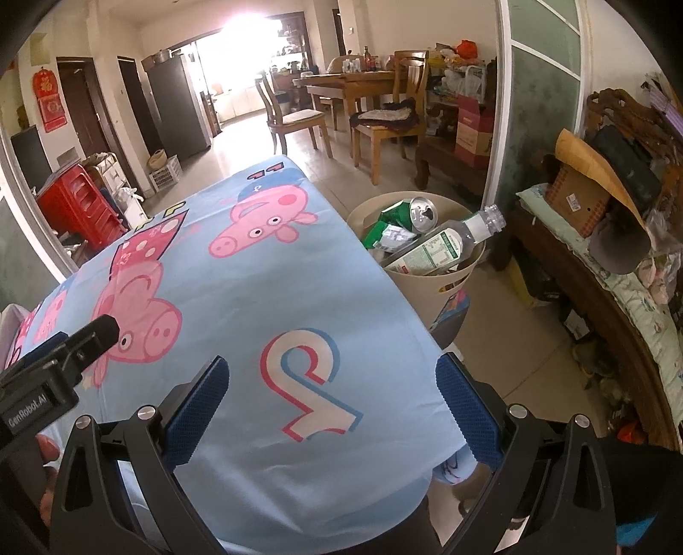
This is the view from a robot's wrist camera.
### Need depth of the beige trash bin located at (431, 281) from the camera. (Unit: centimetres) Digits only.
31.0

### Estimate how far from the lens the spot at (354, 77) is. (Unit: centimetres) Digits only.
153.2

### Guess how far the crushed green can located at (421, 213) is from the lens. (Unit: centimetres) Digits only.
36.2

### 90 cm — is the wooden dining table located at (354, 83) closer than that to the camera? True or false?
false

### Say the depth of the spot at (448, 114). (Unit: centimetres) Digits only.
124.5

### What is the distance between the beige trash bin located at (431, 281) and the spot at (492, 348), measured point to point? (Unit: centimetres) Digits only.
75.8

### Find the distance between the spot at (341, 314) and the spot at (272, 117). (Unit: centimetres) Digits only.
228.1

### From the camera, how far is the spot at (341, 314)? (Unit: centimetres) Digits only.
25.6

